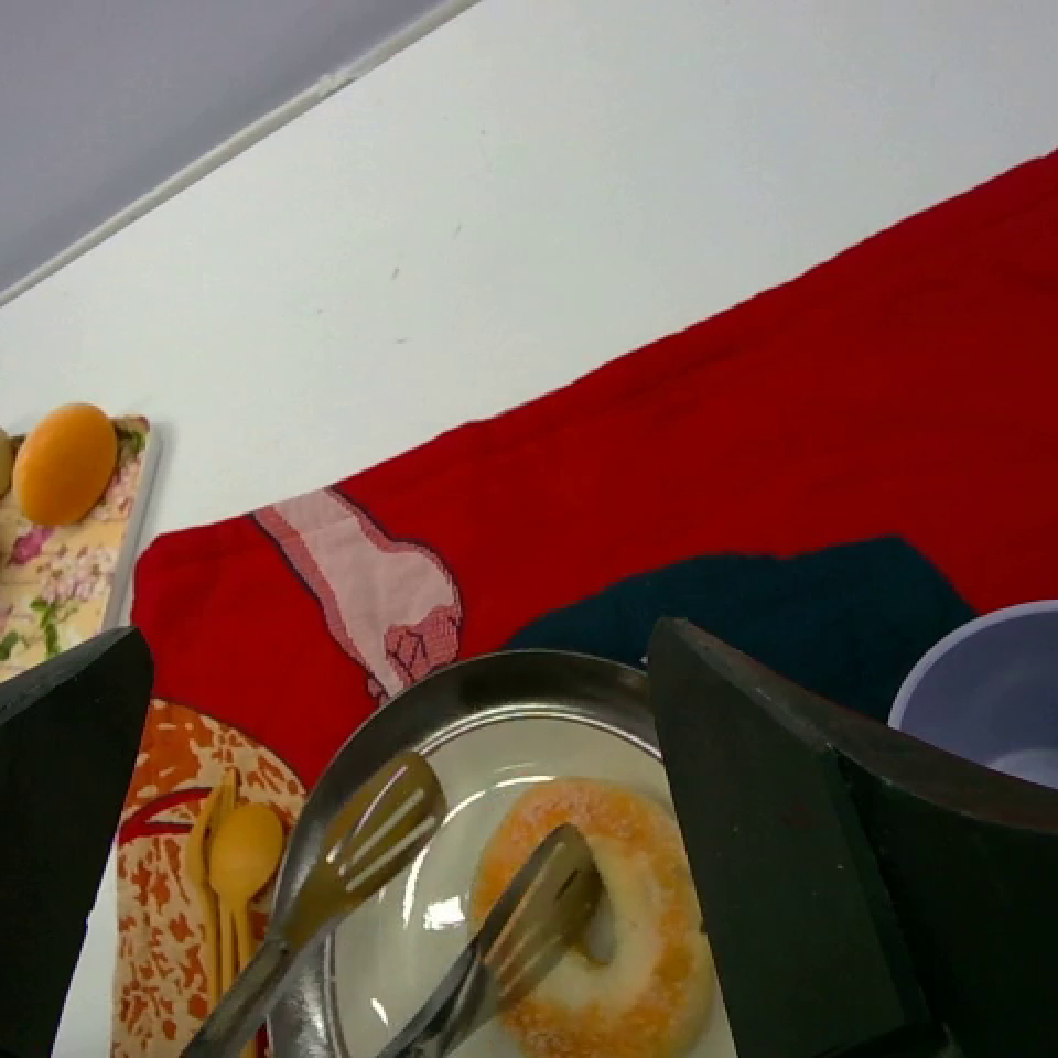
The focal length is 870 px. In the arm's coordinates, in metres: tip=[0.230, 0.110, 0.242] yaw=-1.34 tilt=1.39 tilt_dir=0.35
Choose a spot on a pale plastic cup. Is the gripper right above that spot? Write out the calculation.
Pale plastic cup: pixel (1041, 684)
Where the gripper would land: (723, 817)
Offset right in the image ≈ 0.101 m
Offset up in the image ≈ 0.018 m
Image right, in the arm's axes = (cos(yaw), sin(yaw)) = (cos(-1.34), sin(-1.34)) = (0.229, -0.973)
Image up, in the arm's axes = (-sin(yaw), cos(yaw)) = (0.973, 0.229)
Move = offset right · image right + offset up · image up = 0.101 · (0.229, -0.973) + 0.018 · (0.973, 0.229) = (0.041, -0.094) m
Goal = tip + move = (0.230, 0.110) + (0.041, -0.094) = (0.271, 0.016) m
Length of the move = √(0.041² + (-0.094)²) = 0.103 m
Lined up (within 0.02 m)? 0.103 ≥ 0.02, so no
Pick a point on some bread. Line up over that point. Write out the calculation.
Bread: pixel (620, 913)
Where the gripper would land: (723, 817)
Offset right in the image ≈ -0.032 m
Offset up in the image ≈ -0.032 m
Image right, in the arm's axes = (cos(yaw), sin(yaw)) = (cos(-1.34), sin(-1.34)) = (0.229, -0.973)
Image up, in the arm's axes = (-sin(yaw), cos(yaw)) = (0.973, 0.229)
Move = offset right · image right + offset up · image up = -0.032 · (0.229, -0.973) + (-0.032) · (0.973, 0.229) = (-0.038, 0.024) m
Goal = tip + move = (0.230, 0.110) + (-0.038, 0.024) = (0.192, 0.134) m
Length of the move = √((-0.038)² + 0.024²) = 0.045 m
Lined up before the move (within 0.02 m)? 0.045 ≥ 0.02, so no
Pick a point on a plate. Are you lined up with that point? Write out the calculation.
Plate: pixel (446, 717)
Where the gripper would land: (723, 817)
Offset right in the image ≈ -0.102 m
Offset up in the image ≈ 0.048 m
Image right, in the arm's axes = (cos(yaw), sin(yaw)) = (cos(-1.34), sin(-1.34)) = (0.229, -0.973)
Image up, in the arm's axes = (-sin(yaw), cos(yaw)) = (0.973, 0.229)
Move = offset right · image right + offset up · image up = -0.102 · (0.229, -0.973) + 0.048 · (0.973, 0.229) = (0.023, 0.110) m
Goal = tip + move = (0.230, 0.110) + (0.023, 0.110) = (0.253, 0.220) m
Length of the move = √(0.023² + 0.110²) = 0.112 m
Lined up (within 0.02 m)? 0.112 ≥ 0.02, so no
